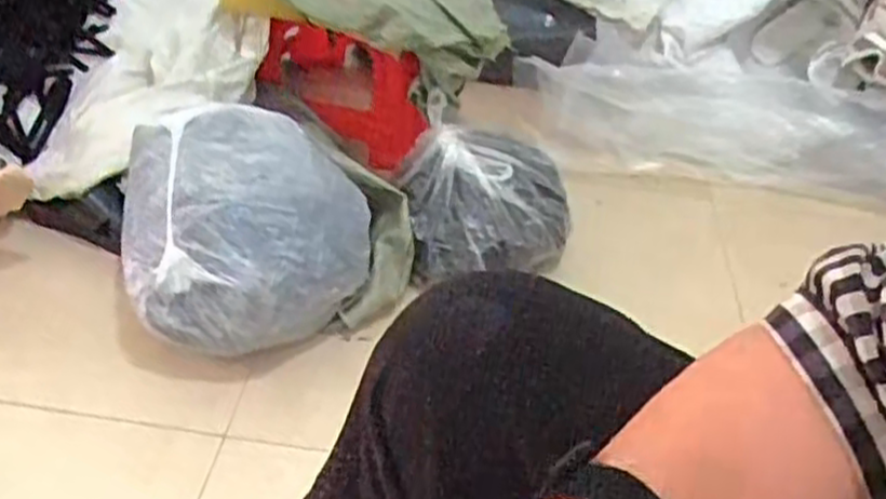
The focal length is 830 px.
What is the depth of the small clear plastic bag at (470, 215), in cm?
106.4
